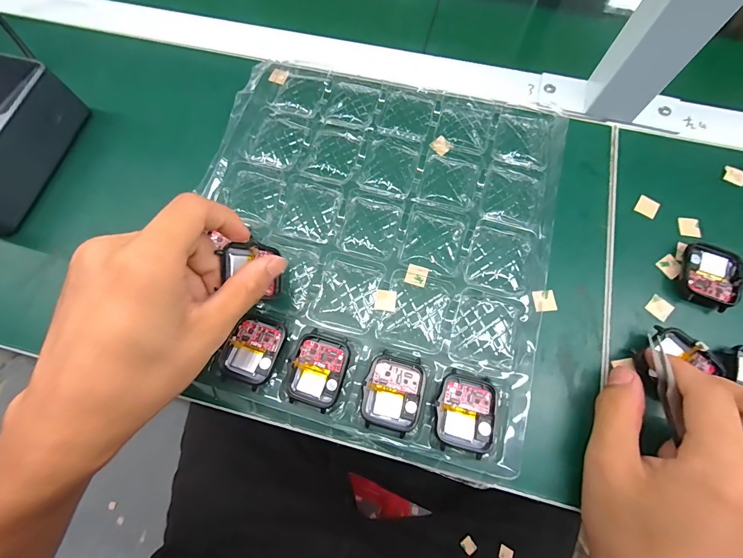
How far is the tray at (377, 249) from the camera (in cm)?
25.8
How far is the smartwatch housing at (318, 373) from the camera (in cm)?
22.6
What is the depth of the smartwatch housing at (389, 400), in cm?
22.2
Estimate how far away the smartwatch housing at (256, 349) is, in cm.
23.3
